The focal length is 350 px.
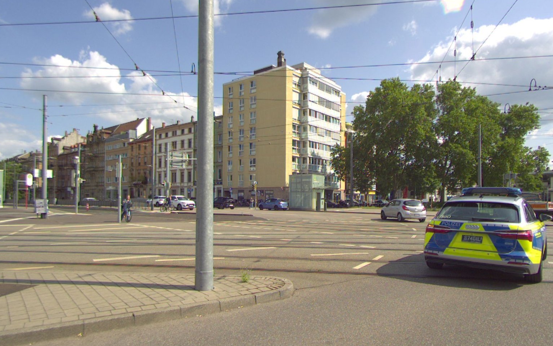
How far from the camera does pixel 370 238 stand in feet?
38.1

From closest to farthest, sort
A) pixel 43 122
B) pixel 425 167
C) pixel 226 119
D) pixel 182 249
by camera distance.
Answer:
1. pixel 182 249
2. pixel 43 122
3. pixel 425 167
4. pixel 226 119

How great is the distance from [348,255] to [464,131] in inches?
2542

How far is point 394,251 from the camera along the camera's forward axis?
885 centimetres

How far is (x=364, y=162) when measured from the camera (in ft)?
184

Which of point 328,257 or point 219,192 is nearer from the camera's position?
point 328,257

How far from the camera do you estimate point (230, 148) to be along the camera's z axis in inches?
2658

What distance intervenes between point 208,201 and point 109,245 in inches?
237

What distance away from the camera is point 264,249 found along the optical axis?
8961mm

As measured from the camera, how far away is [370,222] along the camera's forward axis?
63.0 feet

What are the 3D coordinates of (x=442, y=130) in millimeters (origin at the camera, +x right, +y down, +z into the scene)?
(24806, -6076, 53407)

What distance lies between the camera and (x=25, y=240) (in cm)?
1034

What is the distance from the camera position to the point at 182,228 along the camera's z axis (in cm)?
1478

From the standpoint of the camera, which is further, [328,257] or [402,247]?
[402,247]

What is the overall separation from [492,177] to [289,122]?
3349cm

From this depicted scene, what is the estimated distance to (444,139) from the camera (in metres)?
57.4

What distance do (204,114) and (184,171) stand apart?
243 ft

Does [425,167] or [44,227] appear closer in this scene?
[44,227]

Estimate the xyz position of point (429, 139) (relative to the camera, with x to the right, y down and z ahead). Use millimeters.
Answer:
(22847, -4793, 53475)

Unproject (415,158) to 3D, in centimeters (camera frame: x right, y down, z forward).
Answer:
(2092, -215, 5360)

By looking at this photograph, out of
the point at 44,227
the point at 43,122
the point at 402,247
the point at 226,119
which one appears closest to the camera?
the point at 402,247

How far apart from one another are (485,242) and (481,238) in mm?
83

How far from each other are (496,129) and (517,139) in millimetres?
7909
